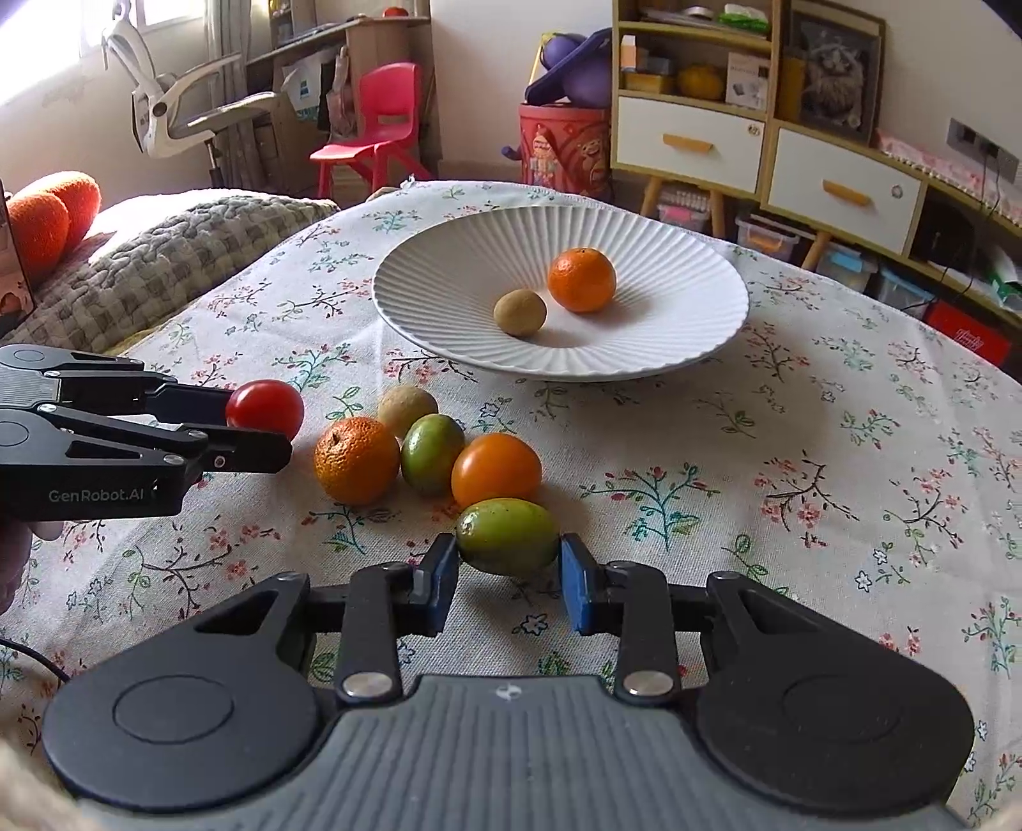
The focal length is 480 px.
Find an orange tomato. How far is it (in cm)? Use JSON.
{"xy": [498, 465], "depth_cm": 17.3}
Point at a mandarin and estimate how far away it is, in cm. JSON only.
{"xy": [580, 278], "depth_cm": 25.9}
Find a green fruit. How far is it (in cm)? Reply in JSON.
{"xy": [512, 537], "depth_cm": 13.4}
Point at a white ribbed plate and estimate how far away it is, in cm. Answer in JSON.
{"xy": [679, 304], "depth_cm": 25.4}
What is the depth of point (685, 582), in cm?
15.8
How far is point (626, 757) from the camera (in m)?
0.043
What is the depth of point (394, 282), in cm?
25.2
